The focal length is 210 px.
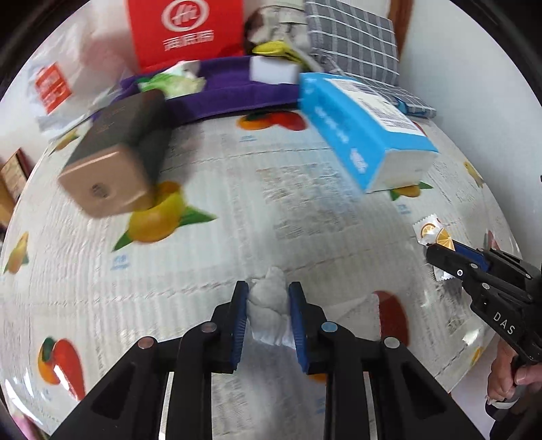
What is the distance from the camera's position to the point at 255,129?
0.701 feet

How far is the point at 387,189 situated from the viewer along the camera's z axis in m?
0.18

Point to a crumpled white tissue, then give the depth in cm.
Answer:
(268, 301), 11.4 cm

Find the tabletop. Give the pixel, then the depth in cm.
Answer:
(257, 217), 15.6 cm

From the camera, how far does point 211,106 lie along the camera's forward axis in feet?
0.68

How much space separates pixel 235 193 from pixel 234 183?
1.1 centimetres

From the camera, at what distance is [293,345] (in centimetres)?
10.8

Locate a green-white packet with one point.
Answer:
(173, 81)

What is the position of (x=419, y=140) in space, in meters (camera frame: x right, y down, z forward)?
(0.140, -0.087, 0.139)

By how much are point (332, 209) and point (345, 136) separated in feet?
0.25

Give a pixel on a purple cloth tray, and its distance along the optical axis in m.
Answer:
(230, 95), 0.201 m

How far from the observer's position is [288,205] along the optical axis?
162 millimetres

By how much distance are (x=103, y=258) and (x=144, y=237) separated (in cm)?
4.4

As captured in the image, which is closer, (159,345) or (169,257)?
(159,345)

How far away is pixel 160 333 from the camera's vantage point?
11.0 centimetres

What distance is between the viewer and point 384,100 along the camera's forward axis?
173mm

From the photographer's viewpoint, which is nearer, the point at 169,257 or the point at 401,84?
the point at 169,257

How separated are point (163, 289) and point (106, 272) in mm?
56

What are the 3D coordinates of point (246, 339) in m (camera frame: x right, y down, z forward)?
(-0.013, 0.063, 0.114)

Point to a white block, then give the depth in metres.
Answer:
[274,68], 0.239 metres

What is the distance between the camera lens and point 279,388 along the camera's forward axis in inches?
3.91
